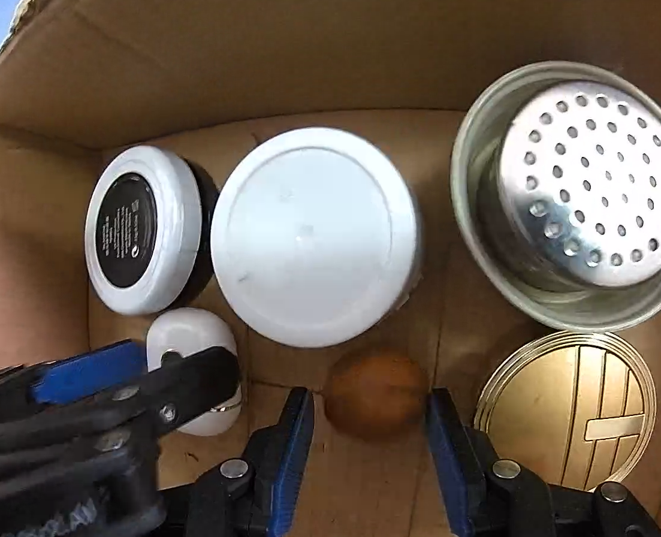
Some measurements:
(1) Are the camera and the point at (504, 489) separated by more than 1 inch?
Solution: yes
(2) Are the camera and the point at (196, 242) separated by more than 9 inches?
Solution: no
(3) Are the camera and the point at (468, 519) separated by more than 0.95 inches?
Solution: yes
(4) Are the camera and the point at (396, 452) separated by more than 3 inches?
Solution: yes
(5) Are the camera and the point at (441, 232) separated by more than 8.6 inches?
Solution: no
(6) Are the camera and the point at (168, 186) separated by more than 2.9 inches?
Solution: yes
